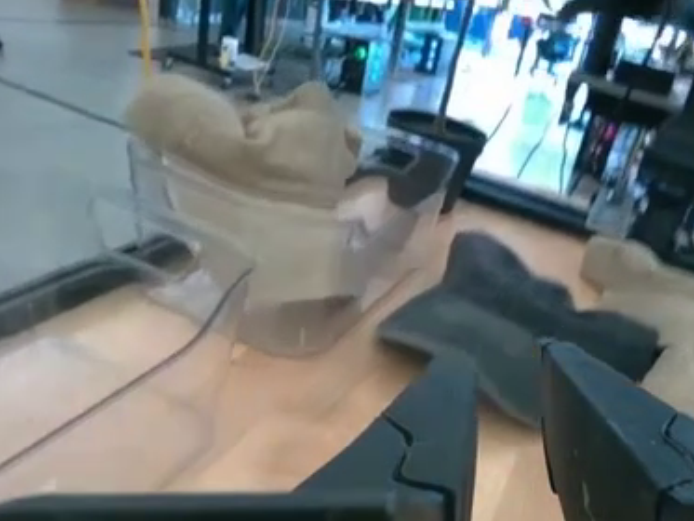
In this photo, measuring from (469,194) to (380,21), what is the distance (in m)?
4.17

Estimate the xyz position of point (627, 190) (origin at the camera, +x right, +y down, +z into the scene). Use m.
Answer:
(0.414, -0.103, 0.835)

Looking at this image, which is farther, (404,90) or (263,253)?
(404,90)

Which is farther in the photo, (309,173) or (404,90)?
(404,90)

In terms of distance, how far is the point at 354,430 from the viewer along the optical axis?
0.36 meters

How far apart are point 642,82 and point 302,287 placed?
0.99 metres

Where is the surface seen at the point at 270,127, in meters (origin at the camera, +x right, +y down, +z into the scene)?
(-0.046, -0.084, 0.393)

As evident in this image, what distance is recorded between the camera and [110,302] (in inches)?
17.63

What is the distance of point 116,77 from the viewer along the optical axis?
4.56 m

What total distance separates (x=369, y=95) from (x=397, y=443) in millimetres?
4725

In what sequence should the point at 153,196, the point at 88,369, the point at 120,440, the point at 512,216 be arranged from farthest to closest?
1. the point at 512,216
2. the point at 153,196
3. the point at 88,369
4. the point at 120,440

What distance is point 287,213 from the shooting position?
0.39m

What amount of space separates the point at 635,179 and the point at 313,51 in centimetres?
413.6

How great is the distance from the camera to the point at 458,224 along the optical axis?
0.71 m

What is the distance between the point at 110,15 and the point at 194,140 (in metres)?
6.38

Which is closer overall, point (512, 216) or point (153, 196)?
point (153, 196)

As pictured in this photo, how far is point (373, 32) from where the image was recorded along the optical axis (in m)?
4.58

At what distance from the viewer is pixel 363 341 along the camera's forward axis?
1.473ft

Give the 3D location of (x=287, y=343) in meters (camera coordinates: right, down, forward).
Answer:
(-0.039, 0.057, 0.433)

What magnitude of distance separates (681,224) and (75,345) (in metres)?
0.64

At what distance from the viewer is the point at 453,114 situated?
0.74m

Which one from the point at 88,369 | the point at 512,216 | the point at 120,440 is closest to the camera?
the point at 120,440

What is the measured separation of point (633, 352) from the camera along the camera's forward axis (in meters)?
0.44
